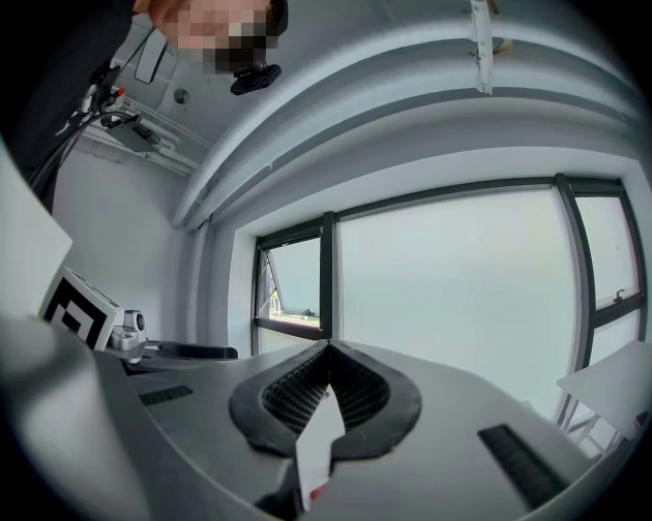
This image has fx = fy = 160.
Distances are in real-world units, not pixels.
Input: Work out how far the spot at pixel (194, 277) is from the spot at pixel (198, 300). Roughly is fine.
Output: ~29 cm
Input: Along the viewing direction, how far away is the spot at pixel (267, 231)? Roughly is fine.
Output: ~143 cm
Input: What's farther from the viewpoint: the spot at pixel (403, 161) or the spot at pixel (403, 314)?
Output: the spot at pixel (403, 314)
